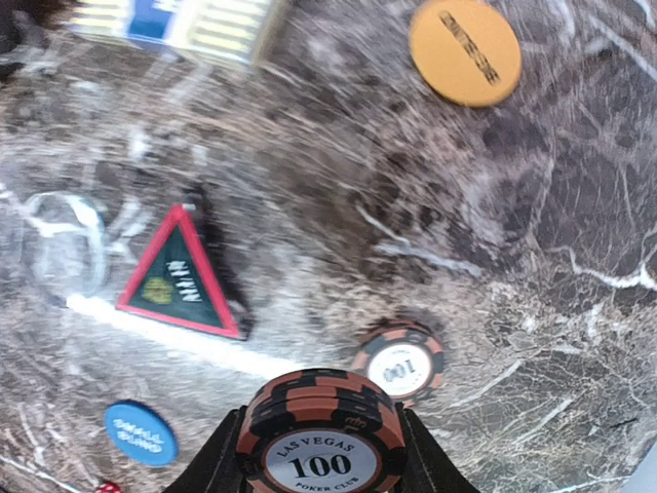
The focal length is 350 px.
Pixel (191, 120) lies at roughly 13.5 cm from the camera.
Comparing how far pixel (102, 348) and pixel (391, 114) are from the camera, the farther is pixel (102, 348).
In terms of distance to the camera, between pixel (611, 282) and pixel (90, 395) the larger belongs to pixel (90, 395).
The range from the camera to pixel (421, 184) is 13.5 cm.
The camera depth at pixel (476, 467) is 16.4 cm.
